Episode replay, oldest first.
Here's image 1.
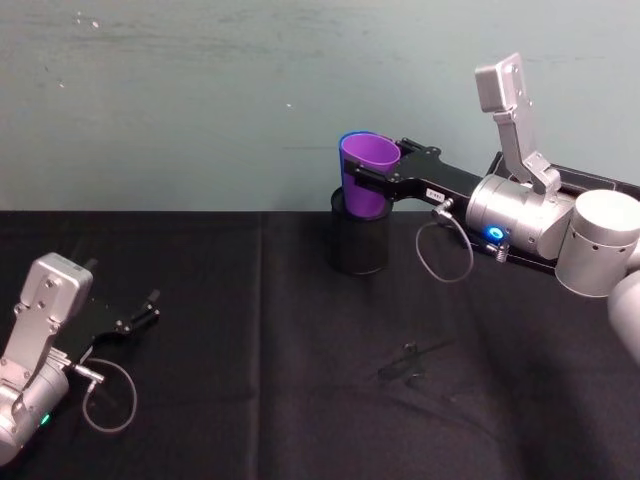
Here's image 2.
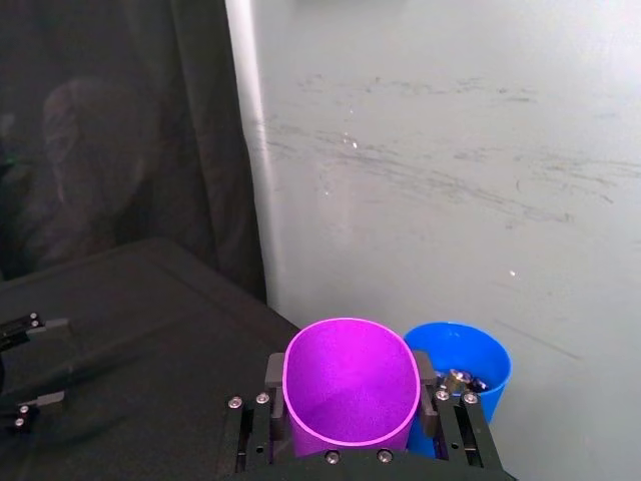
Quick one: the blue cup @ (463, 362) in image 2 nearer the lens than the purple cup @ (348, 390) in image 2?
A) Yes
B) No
B) No

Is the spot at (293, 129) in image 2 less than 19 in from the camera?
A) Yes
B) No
B) No

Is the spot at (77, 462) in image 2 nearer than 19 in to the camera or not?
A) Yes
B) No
A) Yes

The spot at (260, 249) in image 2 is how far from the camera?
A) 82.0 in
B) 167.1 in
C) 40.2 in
C) 40.2 in

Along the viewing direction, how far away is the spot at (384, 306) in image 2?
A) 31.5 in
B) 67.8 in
A) 31.5 in

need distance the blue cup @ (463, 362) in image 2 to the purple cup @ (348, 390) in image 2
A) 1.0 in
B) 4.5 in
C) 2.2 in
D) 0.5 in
B) 4.5 in

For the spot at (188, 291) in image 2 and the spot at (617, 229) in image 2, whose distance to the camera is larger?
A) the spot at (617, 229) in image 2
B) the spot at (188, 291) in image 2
B) the spot at (188, 291) in image 2

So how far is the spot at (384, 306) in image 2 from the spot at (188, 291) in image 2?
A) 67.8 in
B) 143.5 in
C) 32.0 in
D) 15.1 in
D) 15.1 in

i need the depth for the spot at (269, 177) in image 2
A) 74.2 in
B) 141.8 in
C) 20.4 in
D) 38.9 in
D) 38.9 in

